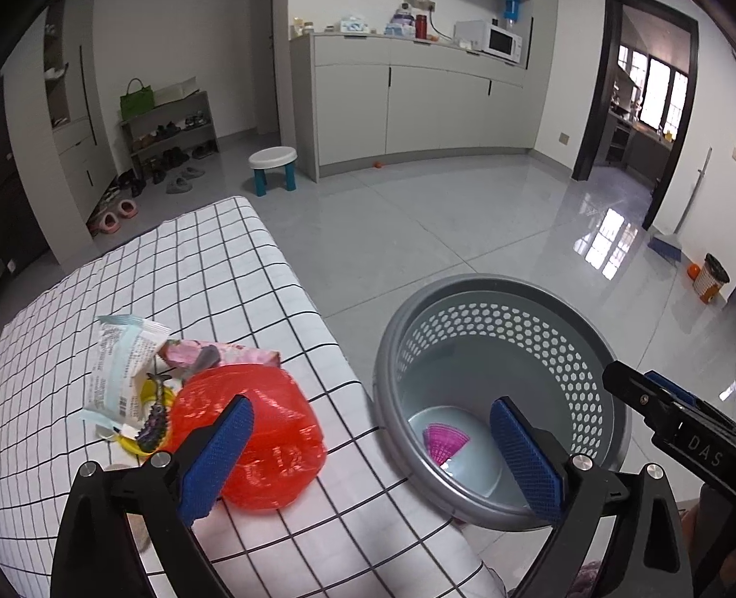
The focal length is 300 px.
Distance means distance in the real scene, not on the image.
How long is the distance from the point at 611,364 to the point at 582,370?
7.34 inches

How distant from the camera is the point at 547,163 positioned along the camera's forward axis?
213.0 centimetres

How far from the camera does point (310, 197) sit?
55.28 inches

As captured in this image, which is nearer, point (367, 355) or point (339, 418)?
point (339, 418)

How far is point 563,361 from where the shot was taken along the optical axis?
302 millimetres

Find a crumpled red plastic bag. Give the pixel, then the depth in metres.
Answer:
(270, 442), 0.144 metres

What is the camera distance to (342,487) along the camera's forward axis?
0.181m

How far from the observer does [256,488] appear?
0.448 feet

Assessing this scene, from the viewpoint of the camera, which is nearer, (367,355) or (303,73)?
(367,355)

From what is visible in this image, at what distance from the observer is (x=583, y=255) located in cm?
115.8

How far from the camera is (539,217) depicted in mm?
1367

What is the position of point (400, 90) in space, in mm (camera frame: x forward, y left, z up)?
(1337, -169, 1149)

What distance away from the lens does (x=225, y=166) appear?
1836mm

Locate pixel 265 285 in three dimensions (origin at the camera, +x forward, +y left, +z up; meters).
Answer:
(0.326, 0.116, 0.016)

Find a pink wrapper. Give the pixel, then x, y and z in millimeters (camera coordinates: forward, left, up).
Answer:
[227, 351], at (233, 121, -44)

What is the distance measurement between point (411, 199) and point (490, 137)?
1.143 meters

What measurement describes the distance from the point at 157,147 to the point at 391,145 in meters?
2.059

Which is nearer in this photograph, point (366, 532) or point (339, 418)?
point (366, 532)

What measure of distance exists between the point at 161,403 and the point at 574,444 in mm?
422
